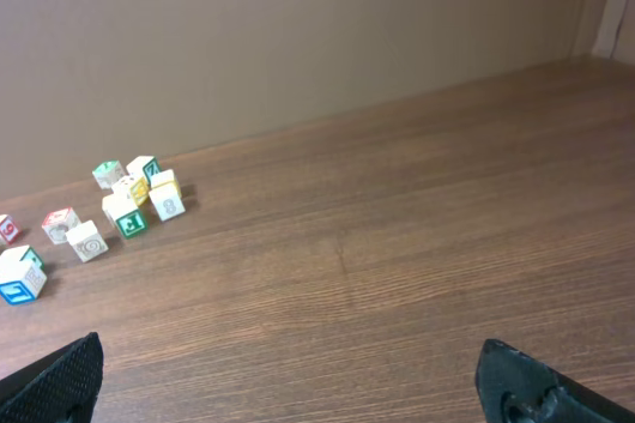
required lateral move for the pale wooden cube seen at (84, 239): left
required lateral move for the blue-edged cube seen at (18, 285): left
gripper approach offset of the blue-edged cube seen at (18, 285): 24.7cm
the pale wooden cube seen at (84, 239) forward distance from tips along the gripper's axis: 29.8cm
